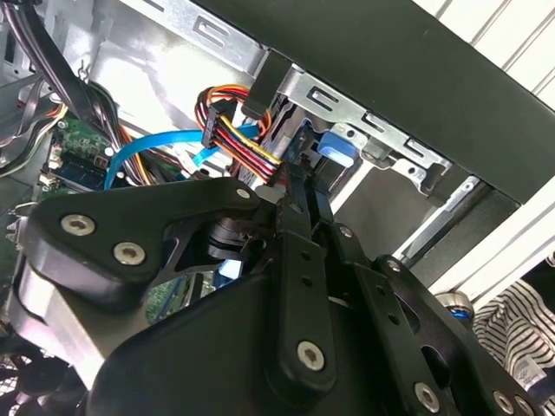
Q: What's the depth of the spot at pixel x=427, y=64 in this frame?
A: ~0.121 metres
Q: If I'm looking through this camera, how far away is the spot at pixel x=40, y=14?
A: ~0.209 metres
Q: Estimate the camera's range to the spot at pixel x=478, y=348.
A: ~0.091 metres
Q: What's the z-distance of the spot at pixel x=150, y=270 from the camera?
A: ~0.069 metres
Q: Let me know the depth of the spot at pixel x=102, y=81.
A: ~0.291 metres
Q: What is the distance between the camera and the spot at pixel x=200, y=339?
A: ~0.064 metres
